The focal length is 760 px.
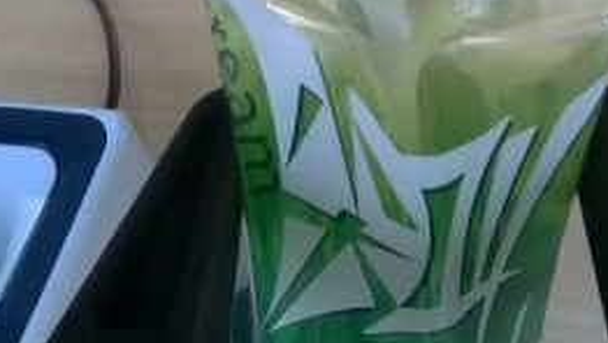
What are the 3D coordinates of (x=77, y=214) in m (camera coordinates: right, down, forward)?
(-0.057, 0.011, 0.196)

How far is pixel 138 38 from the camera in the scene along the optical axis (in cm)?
34.6

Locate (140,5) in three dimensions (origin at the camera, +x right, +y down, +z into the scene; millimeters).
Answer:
(-76, -78, 358)

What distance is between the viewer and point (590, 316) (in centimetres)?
21.8

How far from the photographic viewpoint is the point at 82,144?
0.21 metres

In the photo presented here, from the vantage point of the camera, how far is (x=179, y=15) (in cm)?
35.0

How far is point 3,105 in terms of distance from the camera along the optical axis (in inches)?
8.80

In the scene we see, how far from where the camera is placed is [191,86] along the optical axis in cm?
32.1

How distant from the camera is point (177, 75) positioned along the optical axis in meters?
0.33

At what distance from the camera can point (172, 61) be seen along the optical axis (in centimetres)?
33.2

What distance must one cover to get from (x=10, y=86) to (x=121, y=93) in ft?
0.18

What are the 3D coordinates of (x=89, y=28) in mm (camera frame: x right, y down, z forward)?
(-99, -67, 358)

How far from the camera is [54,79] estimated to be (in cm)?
34.2
